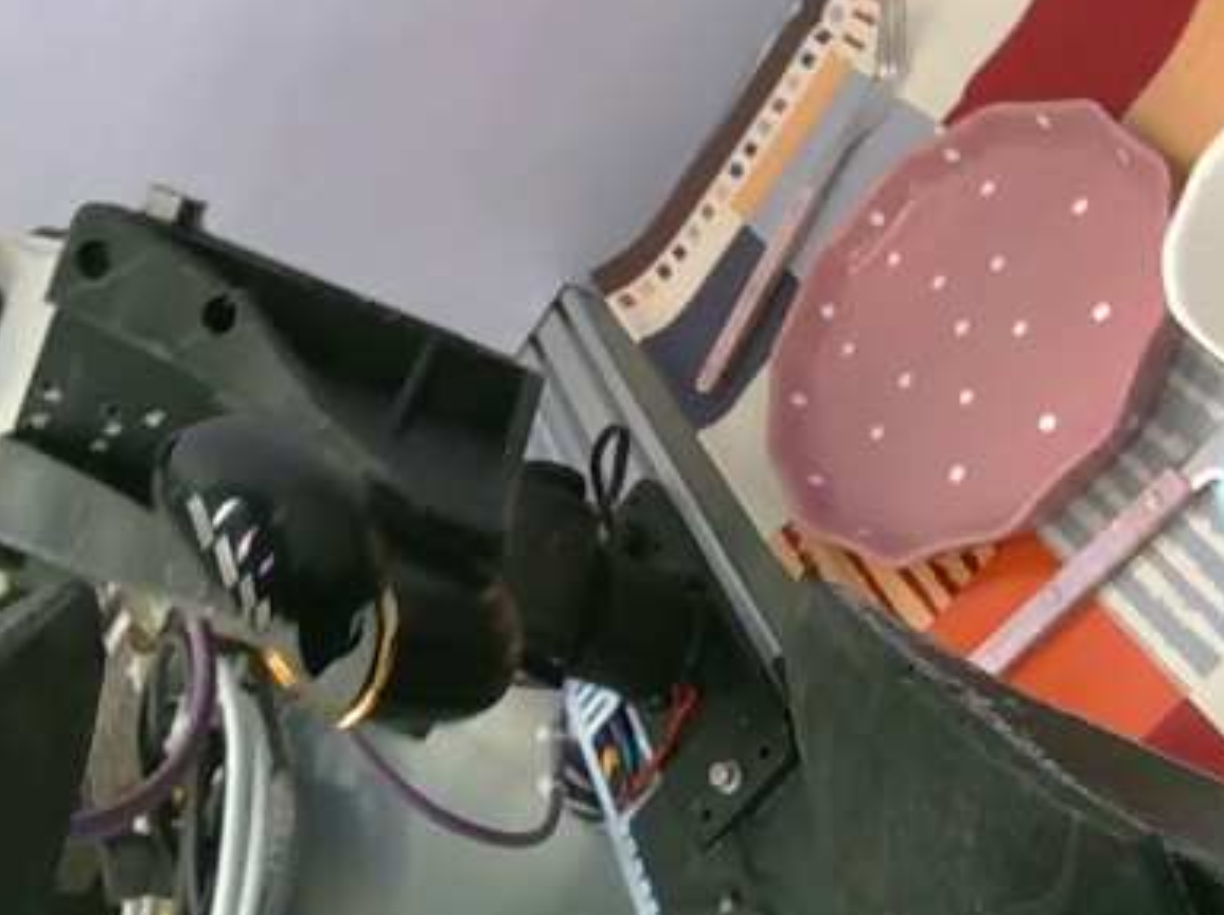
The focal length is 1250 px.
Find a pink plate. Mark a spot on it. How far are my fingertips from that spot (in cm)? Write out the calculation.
Where the fingertips would meet: at (445, 608), depth ≈ 14.9 cm
Pink plate: at (980, 373), depth ≈ 48.7 cm
Forward = object depth − fingertip depth = 48.7 − 14.9 = 33.8 cm
Right of the fingertips ≈ 20.1 cm
Down from the fingertips ≈ -4.6 cm
Total distance = √(forward² + right² + down²) = √(33.8² + 20.1² + (-4.6)²) = 39.6 cm
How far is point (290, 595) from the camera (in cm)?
16.1
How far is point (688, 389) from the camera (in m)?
0.668
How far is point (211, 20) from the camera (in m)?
0.691
